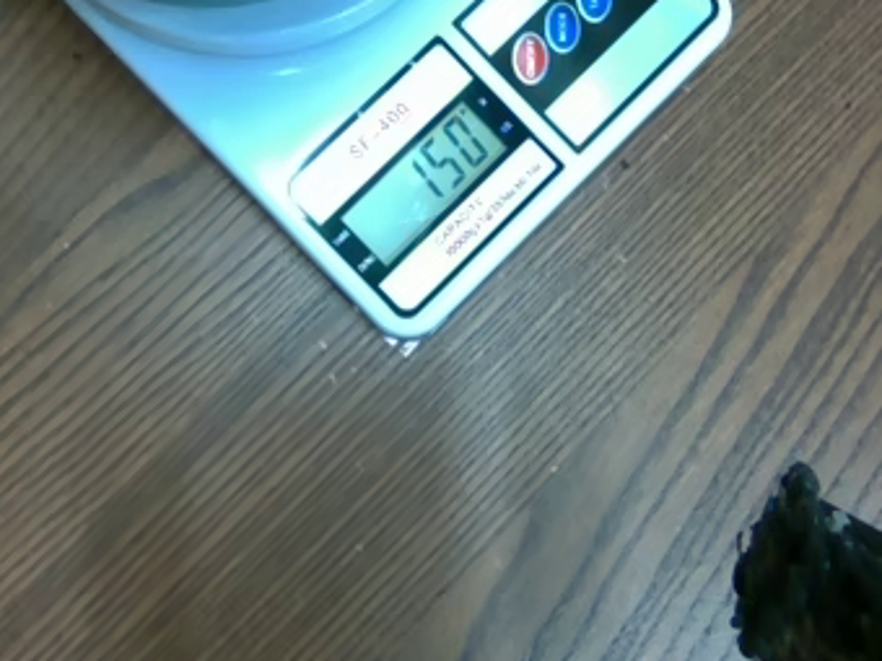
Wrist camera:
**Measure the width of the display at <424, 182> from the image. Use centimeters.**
about 2.0 cm

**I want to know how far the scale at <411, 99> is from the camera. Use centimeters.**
about 25.5 cm

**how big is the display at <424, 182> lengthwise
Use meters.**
about 0.051 m

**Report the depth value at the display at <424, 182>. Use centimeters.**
about 25.3 cm

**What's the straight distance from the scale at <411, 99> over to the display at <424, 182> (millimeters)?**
about 25 mm

